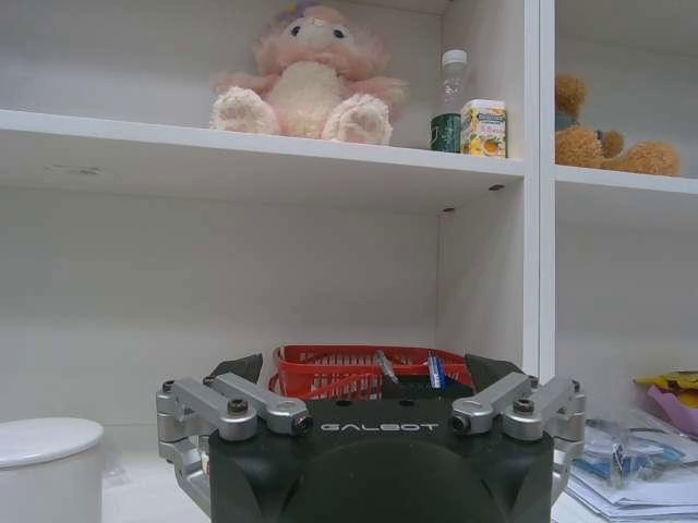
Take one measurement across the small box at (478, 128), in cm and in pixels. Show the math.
True span ≈ 4.9 cm
Edge pixels: (461, 128), (505, 128)
Span in pixels = 505 − 461 = 44 px
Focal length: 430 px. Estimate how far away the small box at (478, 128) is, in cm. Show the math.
Distance from the camera = focal length × true span / span in pixels = 430 × 4.9 / 44 = 47.9 cm
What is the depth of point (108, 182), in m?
0.544
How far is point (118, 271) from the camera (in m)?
0.602
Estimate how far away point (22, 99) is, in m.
0.594
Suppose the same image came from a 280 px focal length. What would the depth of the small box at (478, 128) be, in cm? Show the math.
Distance from the camera = focal length × true span / span in pixels = 280 × 4.9 / 44 = 31.2 cm
